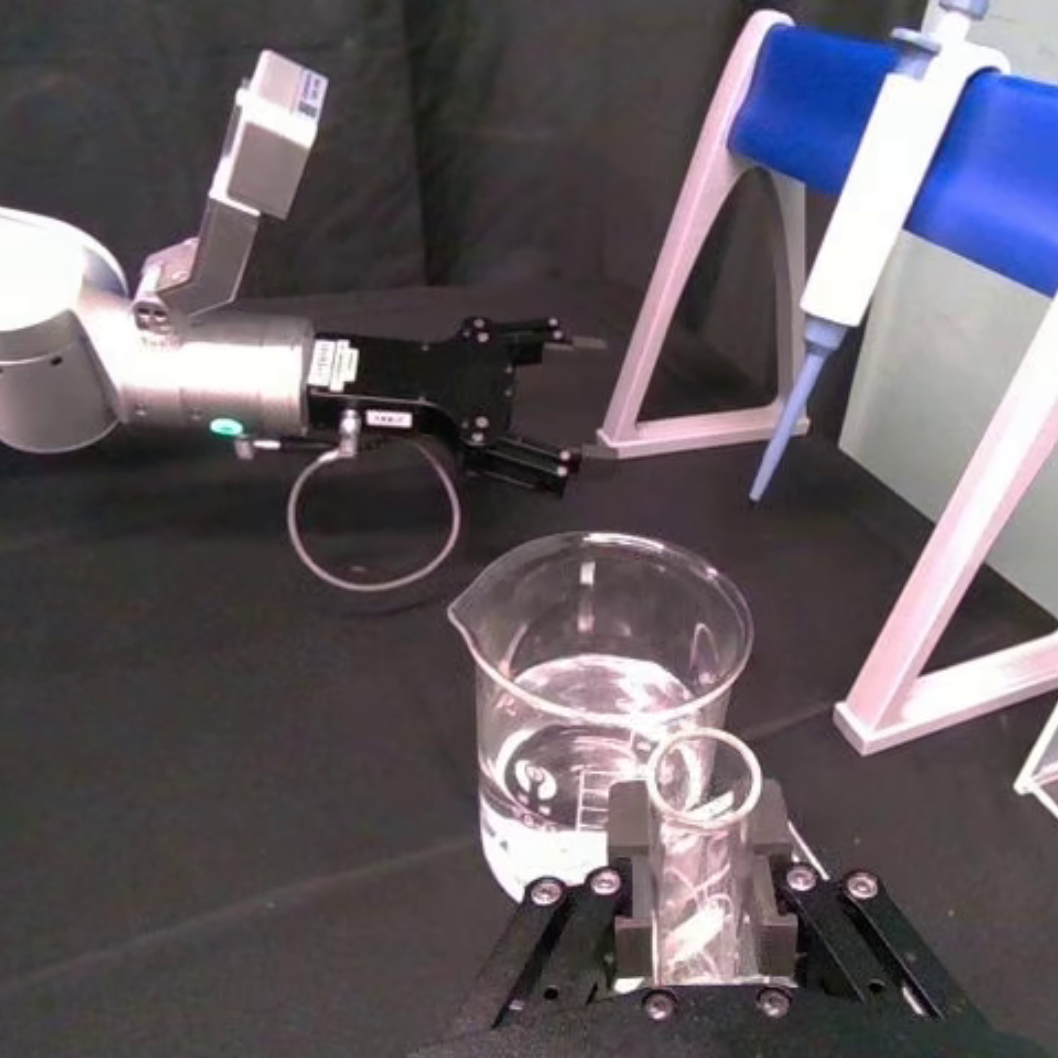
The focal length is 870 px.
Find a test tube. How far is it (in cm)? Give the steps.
Position in the image: (697, 854)
Endpoints: (651, 857), (750, 857)
Size in pixels = 750 - 651 = 99 px
Actual size ~ 1.6 cm
Depth = focal length * actual size / size in pixels = 870 * 1.6 / 99 = 14.1 cm
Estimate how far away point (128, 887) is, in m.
0.317
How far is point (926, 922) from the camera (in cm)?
33.8
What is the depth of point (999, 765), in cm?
40.7
